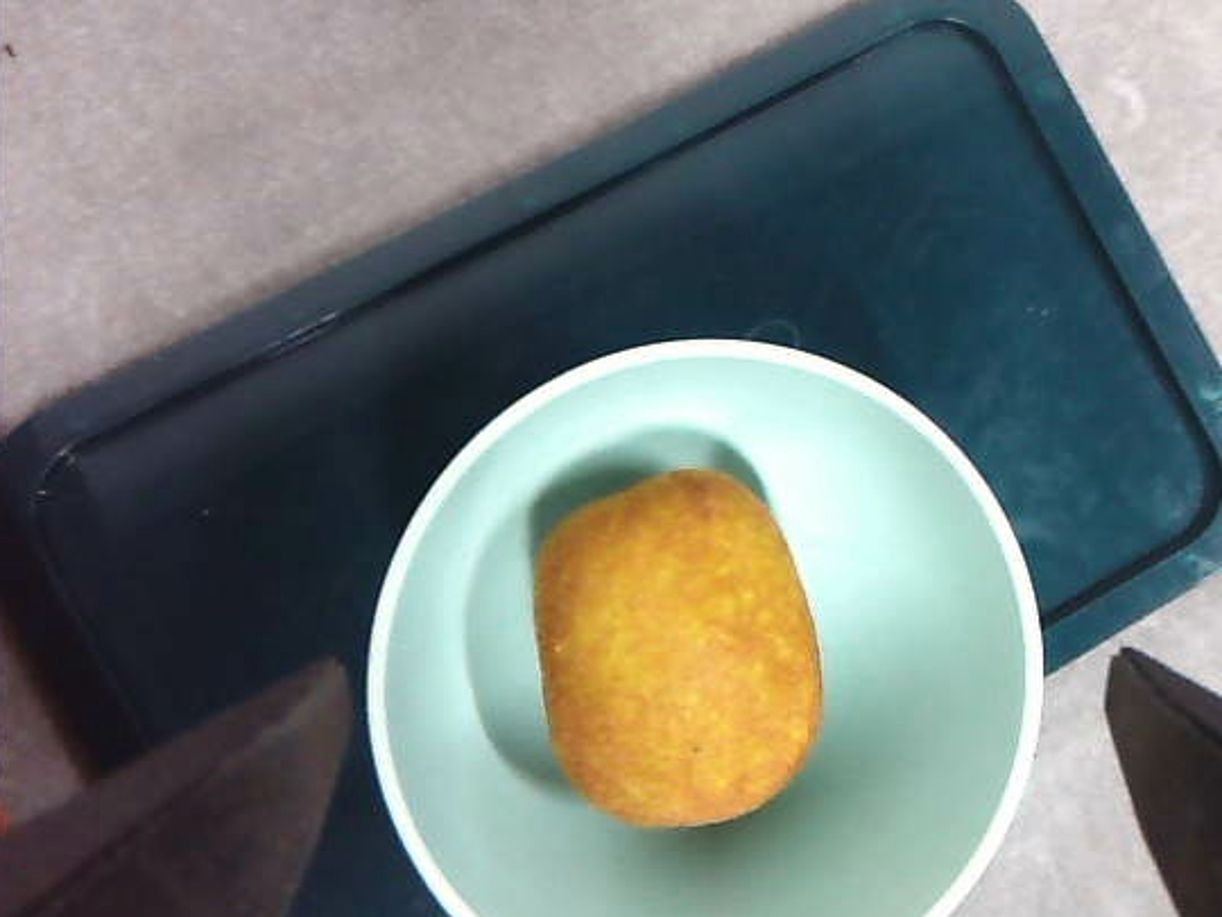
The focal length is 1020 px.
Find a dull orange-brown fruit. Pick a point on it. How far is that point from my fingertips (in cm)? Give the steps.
Where the fingertips would meet: at (740, 683), depth ≈ 12.3 cm
Dull orange-brown fruit: at (675, 650), depth ≈ 19.6 cm
Ahead = object depth − fingertip depth = 19.6 − 12.3 = 7.3 cm
Right of the fingertips ≈ -1.2 cm
Down from the fingertips ≈ 1.1 cm
Total distance = √(ahead² + right² + down²) = √(7.3² + (-1.2)² + 1.1²) = 7.5 cm
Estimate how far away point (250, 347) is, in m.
0.23
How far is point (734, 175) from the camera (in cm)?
25.0
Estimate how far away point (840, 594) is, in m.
0.23
